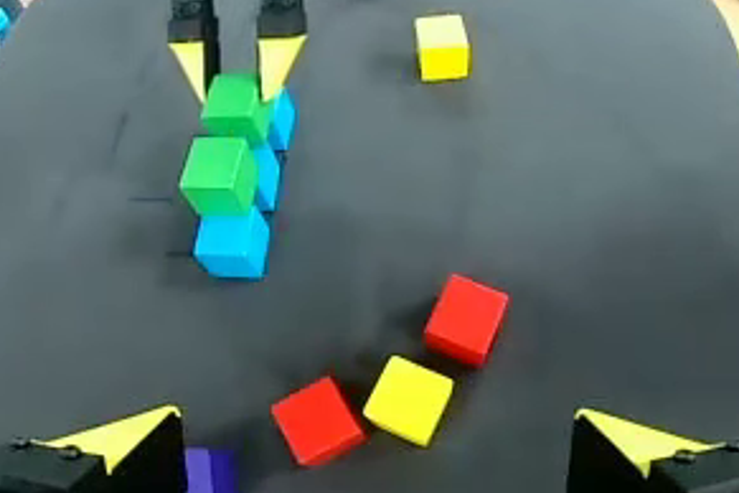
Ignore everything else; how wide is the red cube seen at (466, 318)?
1.2 inches
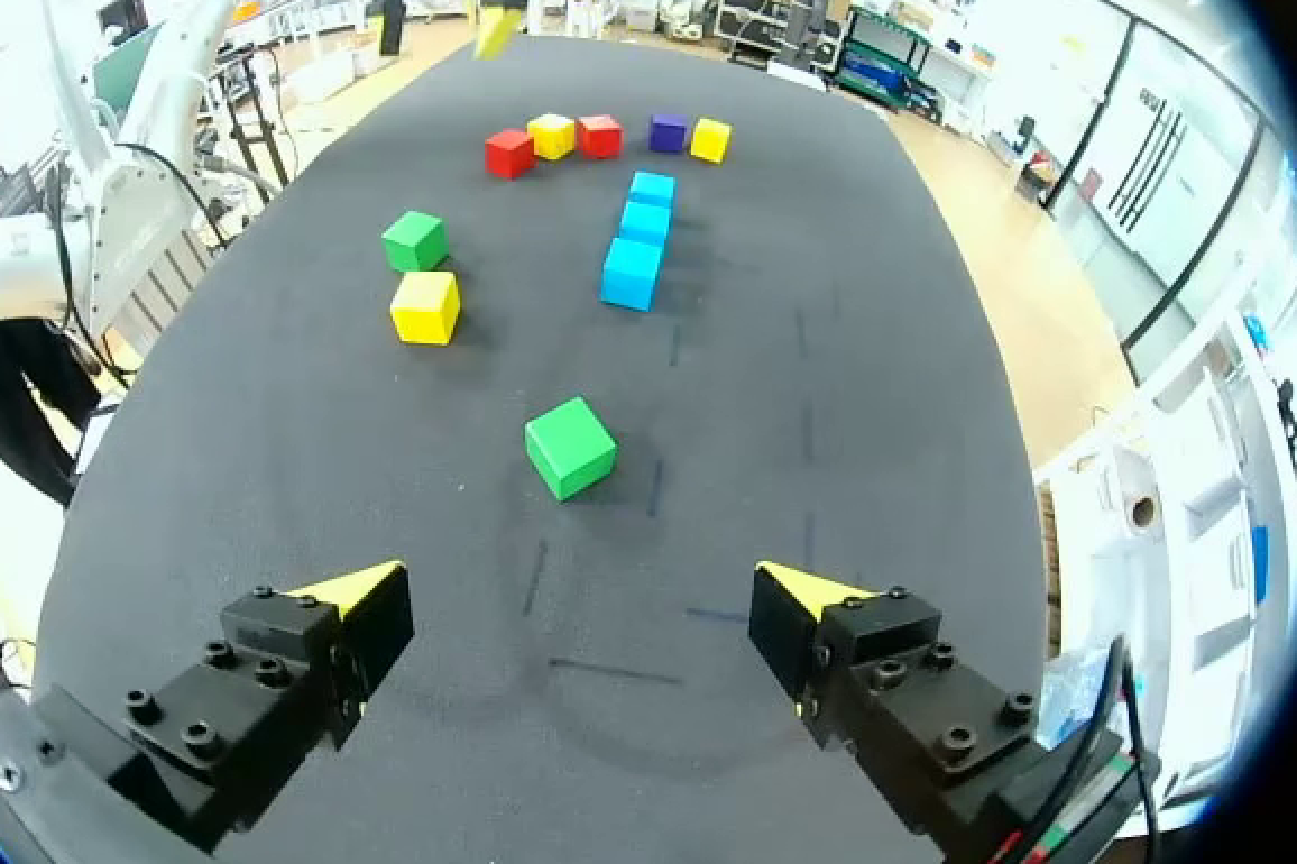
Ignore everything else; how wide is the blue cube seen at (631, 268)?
1.2 inches
